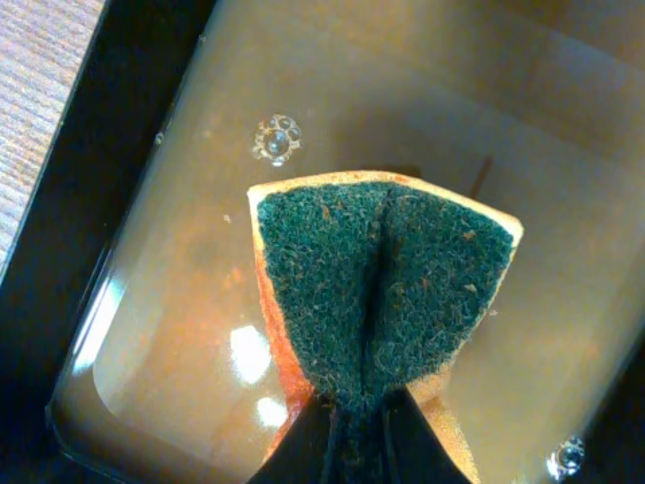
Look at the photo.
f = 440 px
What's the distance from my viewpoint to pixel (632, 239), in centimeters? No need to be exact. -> It's 14 centimeters away.
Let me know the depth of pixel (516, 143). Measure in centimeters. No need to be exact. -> It's 14 centimeters away.
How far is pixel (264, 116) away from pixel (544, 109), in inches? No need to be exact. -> Just about 4 inches.
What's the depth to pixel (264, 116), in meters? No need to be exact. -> Depth: 0.15 meters.
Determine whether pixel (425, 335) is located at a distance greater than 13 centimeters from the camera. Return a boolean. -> false
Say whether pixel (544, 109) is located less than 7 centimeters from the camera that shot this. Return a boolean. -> false
